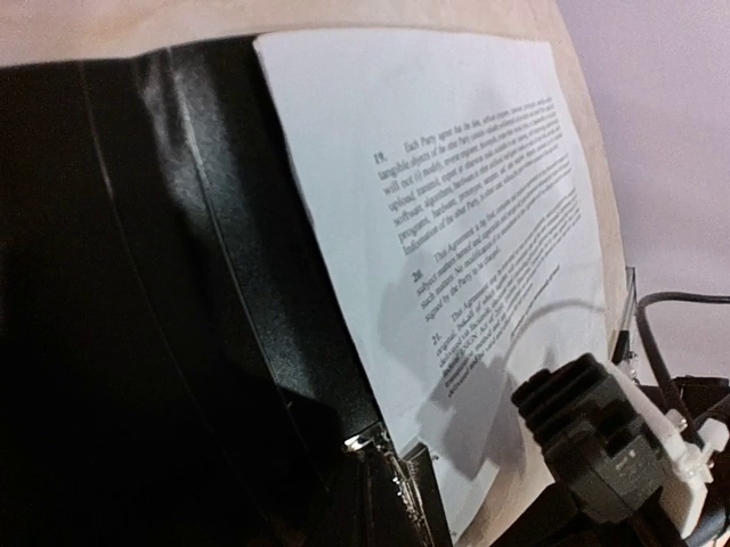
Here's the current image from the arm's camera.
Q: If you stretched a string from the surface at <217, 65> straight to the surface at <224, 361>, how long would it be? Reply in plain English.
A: The direct distance between the surface at <217, 65> and the surface at <224, 361> works out to 2.6 in.
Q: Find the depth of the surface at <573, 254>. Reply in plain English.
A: Measured from the camera, the surface at <573, 254> is 9.1 in away.
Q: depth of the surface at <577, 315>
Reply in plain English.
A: The camera sees the surface at <577, 315> at a depth of 9.4 in.
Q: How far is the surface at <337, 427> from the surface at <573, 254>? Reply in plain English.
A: Taking depth into account, the surface at <337, 427> and the surface at <573, 254> are 8.1 in apart.
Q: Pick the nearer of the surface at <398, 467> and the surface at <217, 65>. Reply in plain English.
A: Looking at the surface at <398, 467> and the surface at <217, 65>, the camera sits closer to the surface at <217, 65>.
